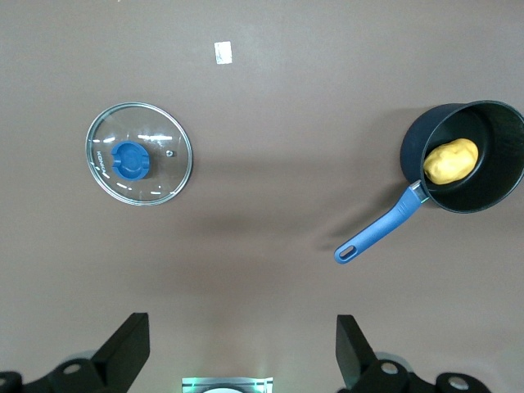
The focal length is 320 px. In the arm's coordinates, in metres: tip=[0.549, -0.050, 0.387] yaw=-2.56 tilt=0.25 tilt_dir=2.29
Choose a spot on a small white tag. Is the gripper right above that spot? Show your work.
Small white tag: at (223, 53)
Where the gripper would land: (249, 159)
Offset right in the image ~ -0.033 m
Offset up in the image ~ 0.164 m
Image right, in the arm's axes = (cos(yaw), sin(yaw)) = (cos(-2.56), sin(-2.56)) = (-0.836, -0.549)
Image up, in the arm's axes = (-sin(yaw), cos(yaw)) = (0.549, -0.836)
Move = offset right * image right + offset up * image up = -0.033 * (-0.836, -0.549) + 0.164 * (0.549, -0.836) = (0.118, -0.119) m
Target = tip + move = (0.549, -0.050) + (0.118, -0.119) = (0.667, -0.169) m
Distance to move = sqrt(0.118**2 + (-0.119)**2) = 0.168 m
Lined up (within 0.02 m)? 0.168 >= 0.02, so no
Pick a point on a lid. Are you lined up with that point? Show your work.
Lid: at (167, 177)
Where the gripper would land: (249, 159)
Offset right in the image ~ -0.139 m
Offset up in the image ~ -0.025 m
Image right, in the arm's axes = (cos(yaw), sin(yaw)) = (cos(-2.56), sin(-2.56)) = (-0.836, -0.549)
Image up, in the arm's axes = (-sin(yaw), cos(yaw)) = (0.549, -0.836)
Move = offset right * image right + offset up * image up = -0.139 * (-0.836, -0.549) + (-0.025) * (0.549, -0.836) = (0.102, 0.097) m
Target = tip + move = (0.549, -0.050) + (0.102, 0.097) = (0.651, 0.047) m
Distance to move = sqrt(0.102**2 + 0.097**2) = 0.141 m
Lined up (within 0.02 m)? 0.141 >= 0.02, so no
